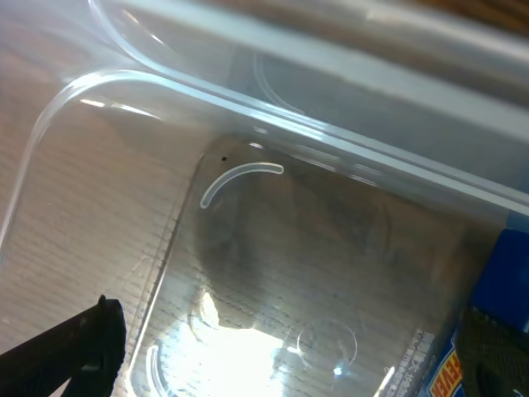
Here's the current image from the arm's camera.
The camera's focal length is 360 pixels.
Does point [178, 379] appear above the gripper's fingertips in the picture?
No.

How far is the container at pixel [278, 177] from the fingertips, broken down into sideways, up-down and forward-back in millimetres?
Left 4 millimeters, then up 27 millimeters, then forward 42 millimeters.

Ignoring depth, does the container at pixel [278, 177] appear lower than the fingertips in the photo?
No.

